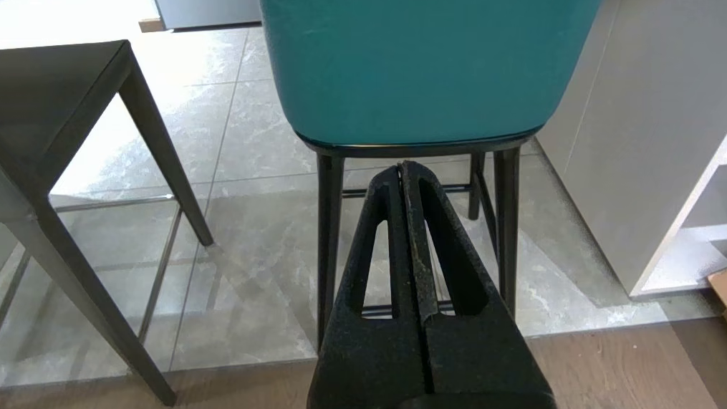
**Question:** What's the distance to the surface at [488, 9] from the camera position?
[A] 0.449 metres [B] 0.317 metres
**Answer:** [A]

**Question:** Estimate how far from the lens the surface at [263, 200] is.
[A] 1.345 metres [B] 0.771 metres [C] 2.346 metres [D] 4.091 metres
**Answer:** [A]

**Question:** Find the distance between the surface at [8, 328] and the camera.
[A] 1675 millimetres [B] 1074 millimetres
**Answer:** [B]

